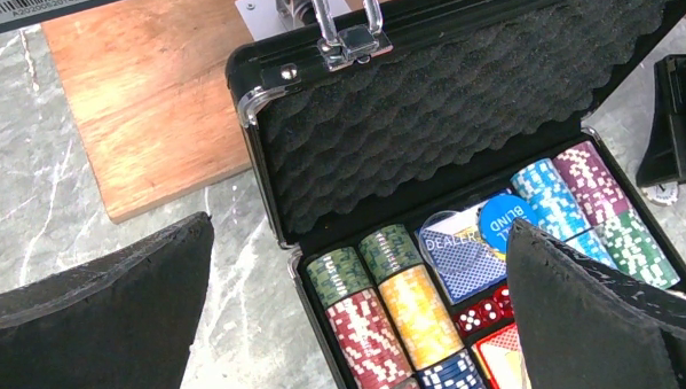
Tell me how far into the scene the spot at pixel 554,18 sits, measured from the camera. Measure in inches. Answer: 10.0in
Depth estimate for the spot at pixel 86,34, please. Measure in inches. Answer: 18.4in
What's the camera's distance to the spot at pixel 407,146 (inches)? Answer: 13.0in
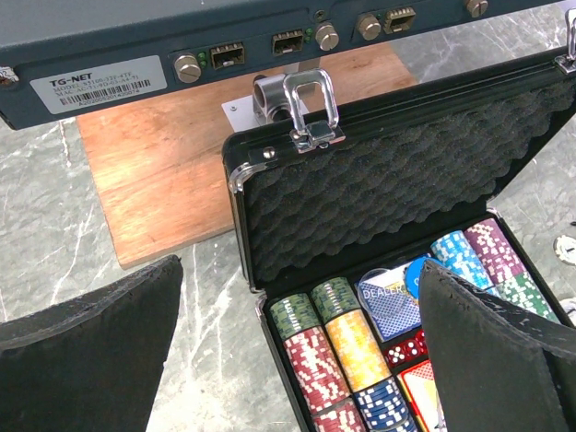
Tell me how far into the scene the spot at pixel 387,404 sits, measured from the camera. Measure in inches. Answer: 13.5in
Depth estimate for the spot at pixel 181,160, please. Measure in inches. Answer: 19.1in
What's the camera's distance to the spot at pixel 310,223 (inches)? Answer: 13.0in
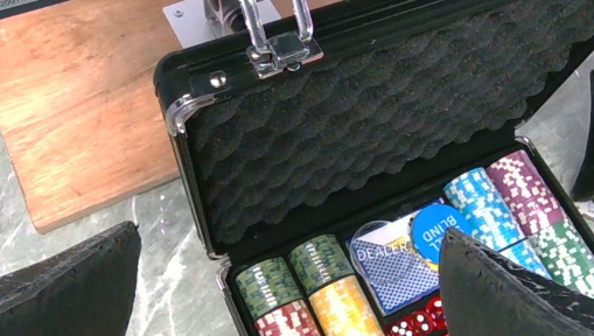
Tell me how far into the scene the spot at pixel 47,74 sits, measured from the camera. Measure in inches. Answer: 17.9in
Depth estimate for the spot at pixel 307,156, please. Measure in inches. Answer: 12.3in
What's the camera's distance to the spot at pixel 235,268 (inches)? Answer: 15.0in
